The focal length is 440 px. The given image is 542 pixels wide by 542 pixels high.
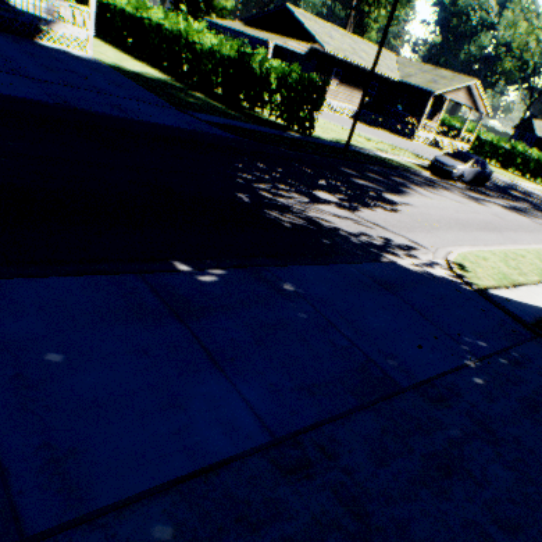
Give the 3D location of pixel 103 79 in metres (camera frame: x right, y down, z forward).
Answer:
(-6.77, -7.70, 19.99)

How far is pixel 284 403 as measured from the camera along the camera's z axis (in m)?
4.65

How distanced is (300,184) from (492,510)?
36.6ft

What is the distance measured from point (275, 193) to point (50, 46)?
1824 centimetres

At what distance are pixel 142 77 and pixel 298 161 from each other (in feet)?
39.5

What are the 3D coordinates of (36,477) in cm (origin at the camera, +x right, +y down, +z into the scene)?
(-169, 152, 325)

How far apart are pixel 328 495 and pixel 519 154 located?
176 feet

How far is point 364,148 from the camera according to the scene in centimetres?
2618

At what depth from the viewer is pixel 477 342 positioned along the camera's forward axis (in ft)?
24.0

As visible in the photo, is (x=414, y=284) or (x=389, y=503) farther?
(x=414, y=284)

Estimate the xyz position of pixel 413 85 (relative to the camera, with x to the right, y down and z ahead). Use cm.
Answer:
(1330, -1685, 4215)

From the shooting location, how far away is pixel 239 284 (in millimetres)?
6769

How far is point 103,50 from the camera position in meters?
29.6

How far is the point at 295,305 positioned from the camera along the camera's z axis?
6.60 m

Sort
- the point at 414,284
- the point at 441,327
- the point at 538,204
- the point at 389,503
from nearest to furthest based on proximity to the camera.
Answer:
1. the point at 389,503
2. the point at 441,327
3. the point at 414,284
4. the point at 538,204

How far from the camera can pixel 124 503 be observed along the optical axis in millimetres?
3216

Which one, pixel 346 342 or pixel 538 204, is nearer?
pixel 346 342

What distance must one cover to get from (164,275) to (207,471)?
11.0ft

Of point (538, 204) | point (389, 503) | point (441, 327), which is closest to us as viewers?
point (389, 503)

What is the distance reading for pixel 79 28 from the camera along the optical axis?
2496 centimetres

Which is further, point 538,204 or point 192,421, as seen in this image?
point 538,204

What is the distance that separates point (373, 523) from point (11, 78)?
1616cm

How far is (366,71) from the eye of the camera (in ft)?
138
